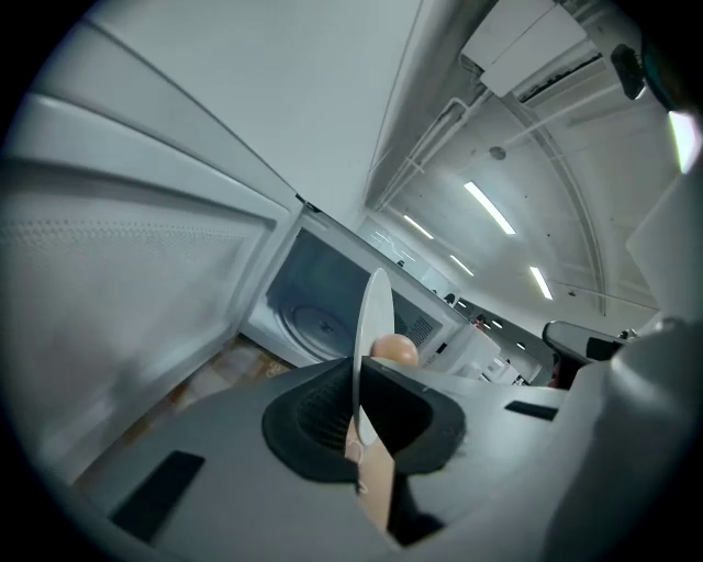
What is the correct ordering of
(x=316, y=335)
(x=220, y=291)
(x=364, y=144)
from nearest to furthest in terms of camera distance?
(x=220, y=291)
(x=316, y=335)
(x=364, y=144)

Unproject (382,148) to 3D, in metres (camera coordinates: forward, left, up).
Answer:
(1.824, -0.386, 1.734)

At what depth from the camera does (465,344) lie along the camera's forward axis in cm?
24.3

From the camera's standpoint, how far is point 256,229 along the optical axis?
0.15m

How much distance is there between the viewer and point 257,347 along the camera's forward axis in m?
0.27

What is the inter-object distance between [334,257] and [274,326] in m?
0.17

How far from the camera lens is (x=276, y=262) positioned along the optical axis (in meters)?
0.22

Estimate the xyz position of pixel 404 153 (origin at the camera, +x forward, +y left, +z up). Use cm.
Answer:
(285.9, -106.4, 264.4)

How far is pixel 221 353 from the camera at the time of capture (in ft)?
0.66

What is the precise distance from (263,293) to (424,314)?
27.1cm

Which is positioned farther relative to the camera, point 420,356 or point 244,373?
point 420,356

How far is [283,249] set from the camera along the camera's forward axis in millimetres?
221

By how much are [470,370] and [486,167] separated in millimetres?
3496

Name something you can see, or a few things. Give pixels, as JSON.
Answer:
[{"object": "plate", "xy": [374, 319]}, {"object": "food", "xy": [395, 350]}]

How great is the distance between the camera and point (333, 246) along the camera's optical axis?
8.79 inches

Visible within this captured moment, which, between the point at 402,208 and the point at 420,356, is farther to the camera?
the point at 402,208

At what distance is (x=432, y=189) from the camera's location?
3.85m

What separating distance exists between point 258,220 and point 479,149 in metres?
3.43
